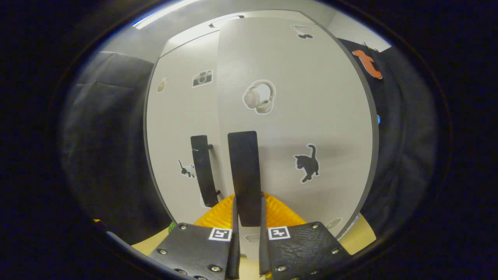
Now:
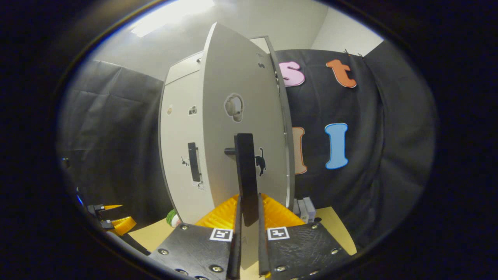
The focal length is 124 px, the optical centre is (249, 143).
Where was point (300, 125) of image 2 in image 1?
hidden
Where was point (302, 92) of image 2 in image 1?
hidden
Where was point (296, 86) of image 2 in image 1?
hidden
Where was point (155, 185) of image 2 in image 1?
[151, 189]
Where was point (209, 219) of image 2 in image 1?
on the gripper
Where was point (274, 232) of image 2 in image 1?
on the gripper
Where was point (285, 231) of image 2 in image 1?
on the gripper
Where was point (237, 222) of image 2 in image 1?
on the gripper
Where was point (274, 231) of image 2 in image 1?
on the gripper
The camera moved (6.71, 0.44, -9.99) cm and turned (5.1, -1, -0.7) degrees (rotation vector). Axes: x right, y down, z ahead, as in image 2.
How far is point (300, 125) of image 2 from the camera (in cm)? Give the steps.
Same point in image 1: hidden, so can't triangulate
Depth by eye ≈ 34.4 cm
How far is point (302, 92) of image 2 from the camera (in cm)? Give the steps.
Same point in image 1: hidden, so can't triangulate
Depth by eye ≈ 33.7 cm
